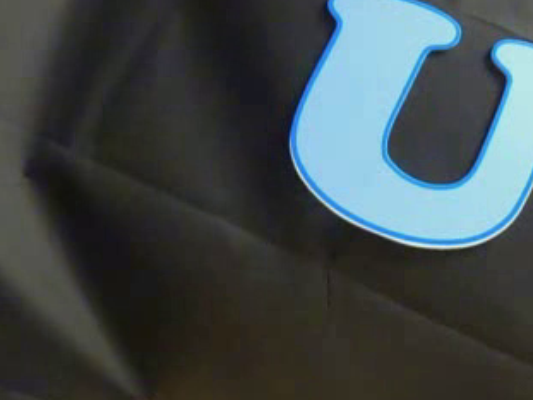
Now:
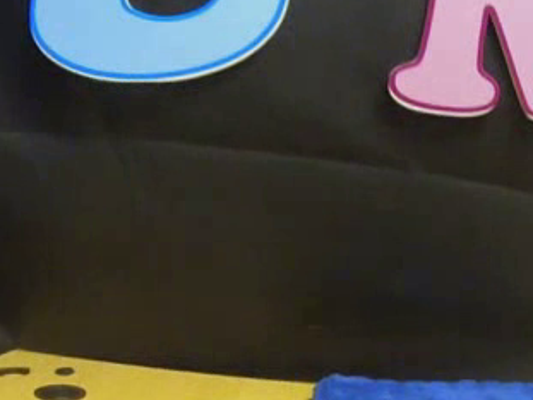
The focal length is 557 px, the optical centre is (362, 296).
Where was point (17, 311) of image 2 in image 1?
[164, 375]
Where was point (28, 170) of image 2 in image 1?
[237, 265]
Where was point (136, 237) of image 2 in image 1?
[314, 360]
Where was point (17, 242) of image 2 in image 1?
[199, 322]
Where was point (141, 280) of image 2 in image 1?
[302, 396]
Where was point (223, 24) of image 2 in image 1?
[463, 207]
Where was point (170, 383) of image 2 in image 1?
out of view
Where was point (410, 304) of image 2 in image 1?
out of view
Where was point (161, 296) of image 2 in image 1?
out of view
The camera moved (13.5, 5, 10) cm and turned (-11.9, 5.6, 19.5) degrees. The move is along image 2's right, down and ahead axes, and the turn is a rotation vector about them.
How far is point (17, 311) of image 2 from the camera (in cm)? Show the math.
Match in image 1: (164, 375)
Lens distortion: too large to triangulate
Depth ≈ 59.9 cm
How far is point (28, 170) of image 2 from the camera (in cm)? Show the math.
Match in image 1: (237, 265)
Lens distortion: too large to triangulate
Depth ≈ 53.9 cm
